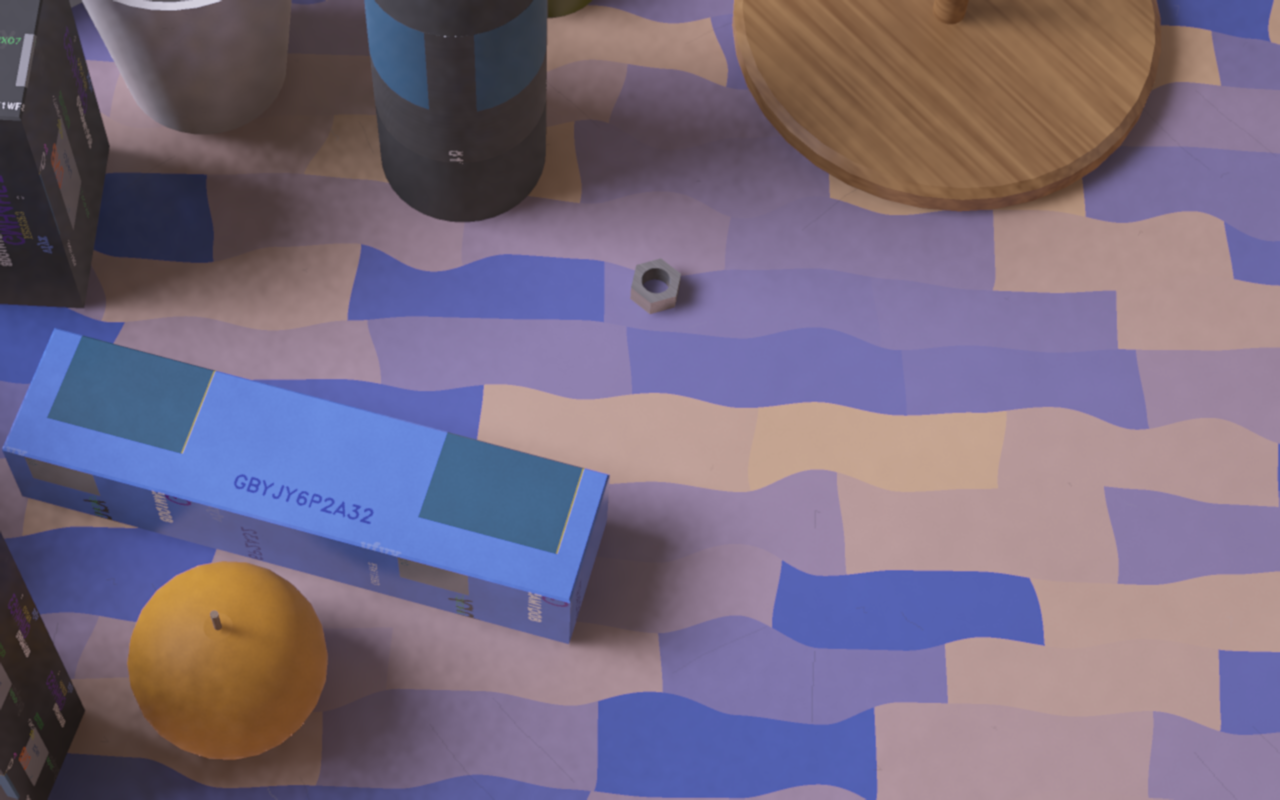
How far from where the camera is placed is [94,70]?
917 millimetres

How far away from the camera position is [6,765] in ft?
2.429

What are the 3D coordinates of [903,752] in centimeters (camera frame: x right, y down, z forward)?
(8.5, 11.4, 81.1)

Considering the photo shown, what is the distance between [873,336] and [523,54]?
0.534 ft

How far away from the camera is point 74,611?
2.696ft

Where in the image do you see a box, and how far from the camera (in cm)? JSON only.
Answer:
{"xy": [309, 484], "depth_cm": 80.4}

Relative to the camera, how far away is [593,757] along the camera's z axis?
0.806m

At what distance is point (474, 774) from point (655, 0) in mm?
309

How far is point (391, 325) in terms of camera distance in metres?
0.874

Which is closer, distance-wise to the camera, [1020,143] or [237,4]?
[237,4]

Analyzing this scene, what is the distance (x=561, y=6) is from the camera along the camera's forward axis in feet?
3.048

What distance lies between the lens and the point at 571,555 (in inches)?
31.35

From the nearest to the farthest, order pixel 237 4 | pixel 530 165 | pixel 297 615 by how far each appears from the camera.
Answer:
pixel 297 615 < pixel 237 4 < pixel 530 165

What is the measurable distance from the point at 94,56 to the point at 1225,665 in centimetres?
45.8

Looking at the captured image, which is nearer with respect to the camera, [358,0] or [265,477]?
[265,477]

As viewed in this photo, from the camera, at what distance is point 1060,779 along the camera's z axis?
80.9 centimetres

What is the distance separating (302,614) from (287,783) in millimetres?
61

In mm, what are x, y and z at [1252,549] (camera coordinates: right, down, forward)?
(208, 51, 848)
